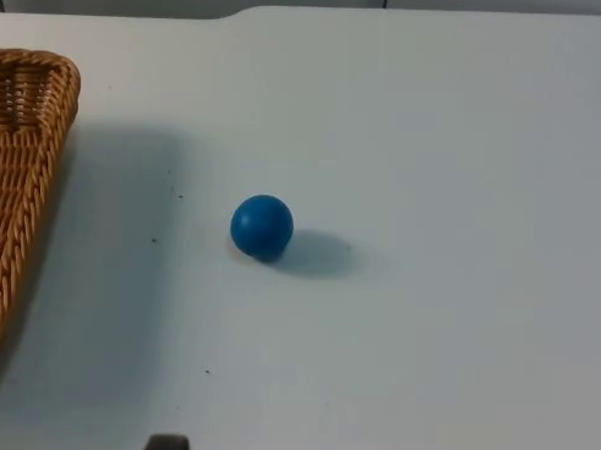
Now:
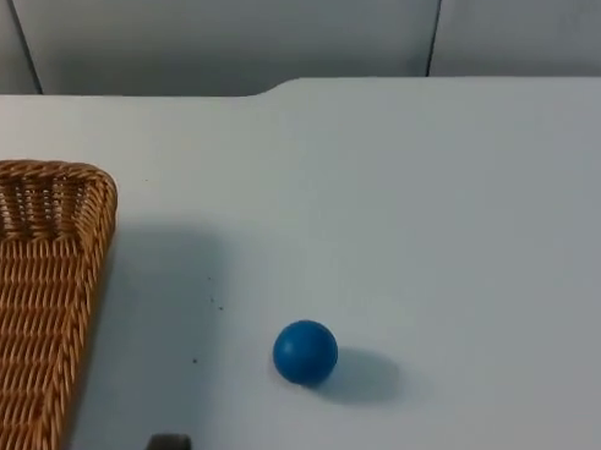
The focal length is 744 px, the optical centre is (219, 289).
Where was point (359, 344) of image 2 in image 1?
[315, 226]
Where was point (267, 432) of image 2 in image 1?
[223, 299]
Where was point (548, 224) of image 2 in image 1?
[494, 131]
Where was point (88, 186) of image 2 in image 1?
[52, 74]
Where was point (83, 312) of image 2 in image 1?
[45, 175]
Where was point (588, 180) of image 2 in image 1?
[531, 97]
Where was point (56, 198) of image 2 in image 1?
[19, 88]
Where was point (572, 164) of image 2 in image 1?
[516, 83]
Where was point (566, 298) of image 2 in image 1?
[509, 191]
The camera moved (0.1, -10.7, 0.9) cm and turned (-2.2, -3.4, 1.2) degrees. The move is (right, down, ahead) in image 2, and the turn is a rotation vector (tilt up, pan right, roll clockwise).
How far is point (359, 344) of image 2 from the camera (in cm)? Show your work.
Same point in image 1: (315, 226)
Lens distortion: small
Without the rotation = (315, 226) rotated by (2.2, 3.4, -1.2) degrees = (359, 194)
Shift in y = 194 - 344 = -150 px
Pixels from centre = 194 - 289 = -95 px
Depth = (focal length × move down - pixels from centre × move ahead) / shift = (744 × (-10.7) - (-95) × 0.9) / (-150) = (-7960.8 - (-85.5)) / (-150) = -7875.3 / (-150) = 52.5 cm
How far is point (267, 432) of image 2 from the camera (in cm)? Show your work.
Same point in image 1: (223, 299)
Lens distortion: small
Without the rotation = (223, 299) rotated by (2.2, 3.4, -1.2) degrees = (267, 270)
Shift in y = 270 - 432 = -162 px
Pixels from centre = 270 - 289 = -19 px
Depth = (focal length × move down - pixels from centre × move ahead) / shift = (744 × (-10.7) - (-19) × 0.9) / (-162) = (-7960.8 - (-17.1)) / (-162) = -7943.7 / (-162) = 49.0 cm
